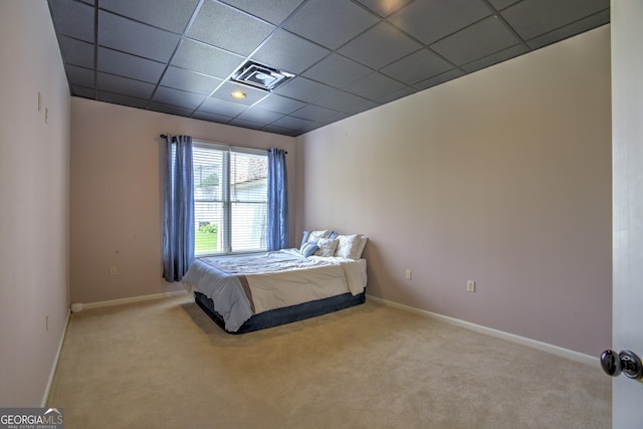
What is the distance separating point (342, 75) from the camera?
3.30 metres

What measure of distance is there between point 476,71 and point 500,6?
102 cm

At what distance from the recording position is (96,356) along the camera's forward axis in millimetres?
2607

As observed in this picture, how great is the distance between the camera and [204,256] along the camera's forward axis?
4852mm

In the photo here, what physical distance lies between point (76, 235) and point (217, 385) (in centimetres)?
304

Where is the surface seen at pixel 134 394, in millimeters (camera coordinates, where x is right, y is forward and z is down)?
(-1258, 2070, 1207)

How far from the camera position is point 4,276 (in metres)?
1.29

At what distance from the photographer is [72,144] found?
385cm

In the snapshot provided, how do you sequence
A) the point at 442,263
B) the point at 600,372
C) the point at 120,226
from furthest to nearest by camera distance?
1. the point at 120,226
2. the point at 442,263
3. the point at 600,372

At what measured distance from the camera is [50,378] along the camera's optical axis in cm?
219

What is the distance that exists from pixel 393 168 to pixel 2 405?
3.82 m

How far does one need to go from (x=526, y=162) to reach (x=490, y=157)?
33 centimetres

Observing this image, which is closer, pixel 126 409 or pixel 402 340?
pixel 126 409

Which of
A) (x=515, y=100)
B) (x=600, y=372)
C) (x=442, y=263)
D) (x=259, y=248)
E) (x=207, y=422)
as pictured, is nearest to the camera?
(x=207, y=422)

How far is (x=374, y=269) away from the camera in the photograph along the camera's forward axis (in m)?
4.26

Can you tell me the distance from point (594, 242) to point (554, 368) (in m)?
1.05

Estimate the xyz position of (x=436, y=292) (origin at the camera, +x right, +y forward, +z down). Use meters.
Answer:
(1.33, 3.56, 0.90)

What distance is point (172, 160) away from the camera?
4500mm

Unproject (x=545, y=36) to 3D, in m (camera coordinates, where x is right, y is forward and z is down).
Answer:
(1.86, 2.57, -1.48)

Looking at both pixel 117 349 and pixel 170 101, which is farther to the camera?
pixel 170 101

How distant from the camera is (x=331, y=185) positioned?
5.07 meters

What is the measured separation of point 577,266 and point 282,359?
2575 millimetres
